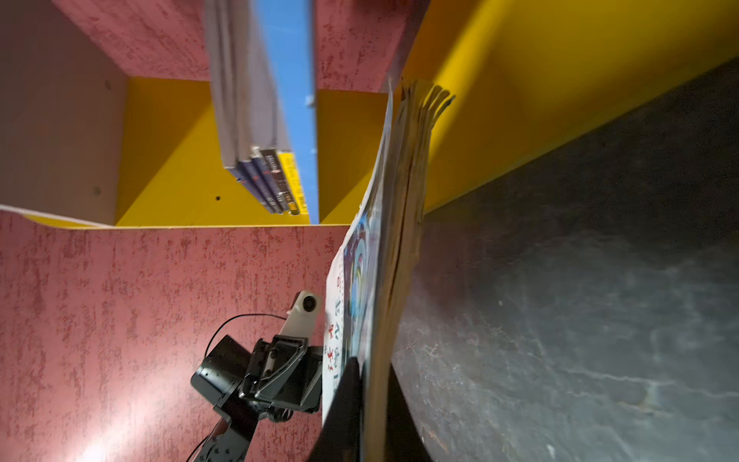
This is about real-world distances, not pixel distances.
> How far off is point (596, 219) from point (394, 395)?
approximately 12.3 centimetres
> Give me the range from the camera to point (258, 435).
approximately 66.9 centimetres
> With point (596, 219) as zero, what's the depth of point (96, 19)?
approximately 28.5 centimetres
